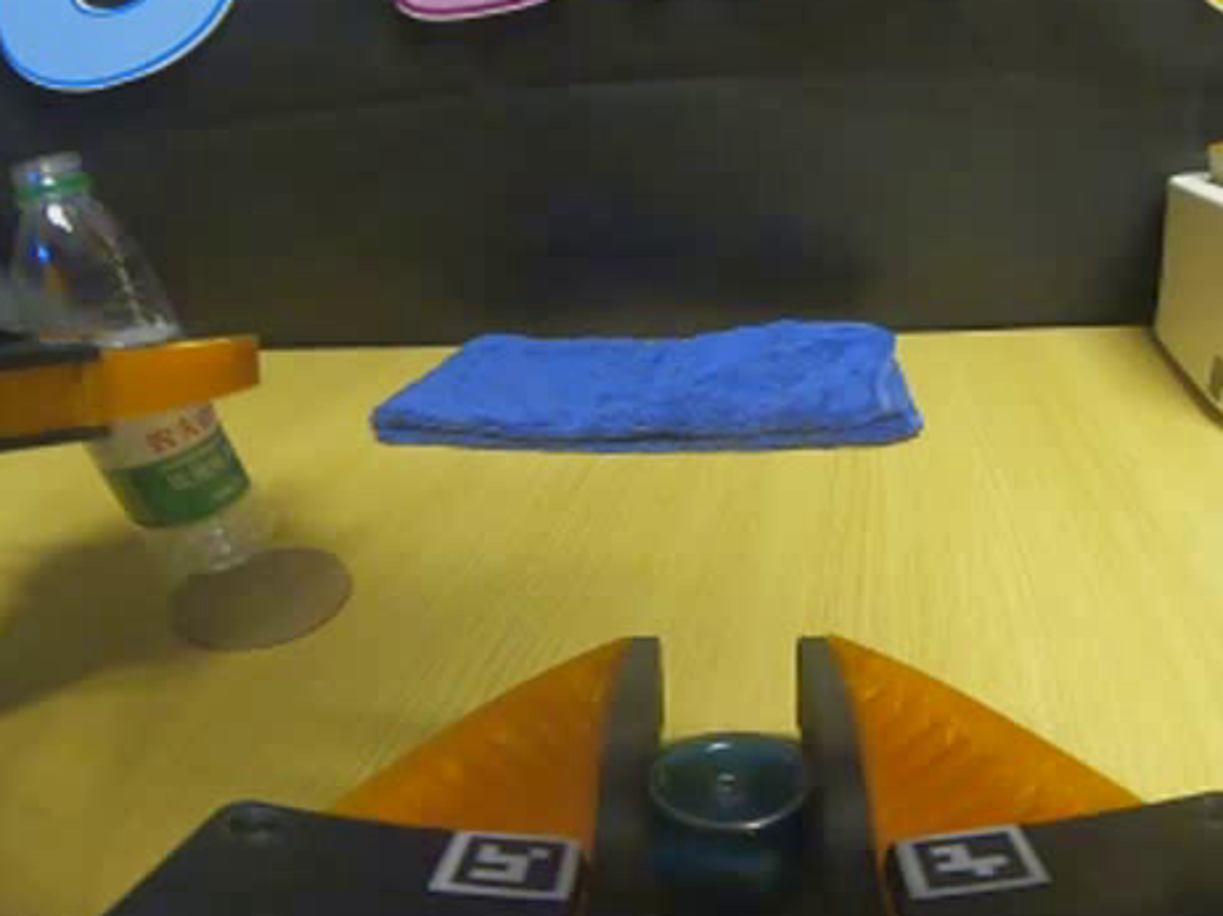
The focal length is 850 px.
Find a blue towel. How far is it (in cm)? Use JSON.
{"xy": [792, 382], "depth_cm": 55.2}
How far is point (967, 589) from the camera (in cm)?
34.9
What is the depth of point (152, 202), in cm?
61.4
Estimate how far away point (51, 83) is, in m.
0.542
